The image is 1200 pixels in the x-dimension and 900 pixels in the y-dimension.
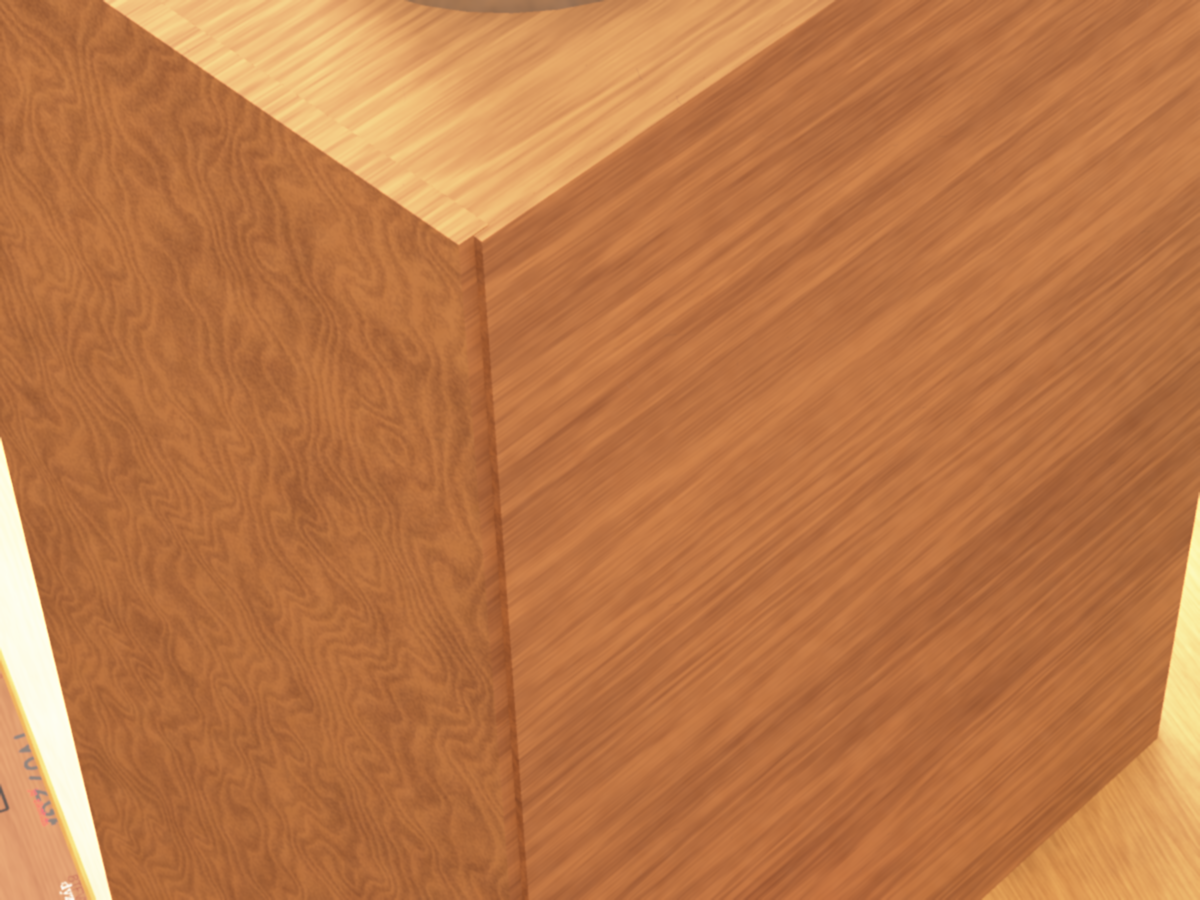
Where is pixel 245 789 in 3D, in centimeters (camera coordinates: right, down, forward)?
(-14.6, 14.0, 128.0)

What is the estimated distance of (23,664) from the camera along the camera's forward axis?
1.60 metres

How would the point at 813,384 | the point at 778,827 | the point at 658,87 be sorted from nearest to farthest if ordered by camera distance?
the point at 658,87 < the point at 813,384 < the point at 778,827

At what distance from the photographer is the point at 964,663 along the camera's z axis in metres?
1.32

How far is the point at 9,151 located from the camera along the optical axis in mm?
1100

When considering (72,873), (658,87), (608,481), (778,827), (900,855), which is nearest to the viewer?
(658,87)

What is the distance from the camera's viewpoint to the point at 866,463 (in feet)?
3.79

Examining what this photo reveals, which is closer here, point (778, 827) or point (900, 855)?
point (778, 827)

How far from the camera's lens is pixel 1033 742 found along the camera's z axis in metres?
1.43

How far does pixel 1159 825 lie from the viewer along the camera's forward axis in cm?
151.6

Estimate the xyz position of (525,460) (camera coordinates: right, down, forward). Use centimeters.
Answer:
(-2.4, 0.3, 98.0)

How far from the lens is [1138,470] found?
4.440 feet

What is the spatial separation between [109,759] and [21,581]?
279 mm

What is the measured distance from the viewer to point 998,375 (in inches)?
47.26

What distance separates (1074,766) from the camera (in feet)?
4.88

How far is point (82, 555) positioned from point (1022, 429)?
38.6cm

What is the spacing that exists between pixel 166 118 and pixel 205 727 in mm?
358

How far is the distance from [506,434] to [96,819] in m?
0.56

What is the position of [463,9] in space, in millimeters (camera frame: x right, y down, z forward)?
(-43, -138, 973)

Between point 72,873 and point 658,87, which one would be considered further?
point 72,873

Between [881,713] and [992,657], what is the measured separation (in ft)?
0.26

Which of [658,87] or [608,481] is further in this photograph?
[608,481]

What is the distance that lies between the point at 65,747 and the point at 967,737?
1.561 ft
